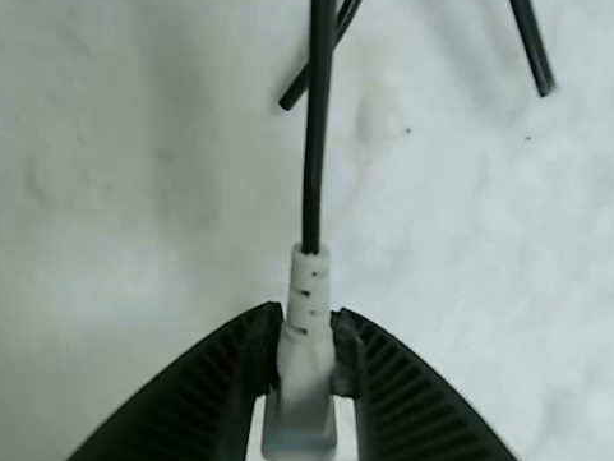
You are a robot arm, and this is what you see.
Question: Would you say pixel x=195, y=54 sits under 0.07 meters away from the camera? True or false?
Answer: false

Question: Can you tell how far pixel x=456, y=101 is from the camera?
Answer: ~0.137 meters

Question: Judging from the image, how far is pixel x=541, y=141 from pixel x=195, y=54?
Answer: ~0.084 meters

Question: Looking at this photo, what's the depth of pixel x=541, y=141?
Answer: ~0.139 meters

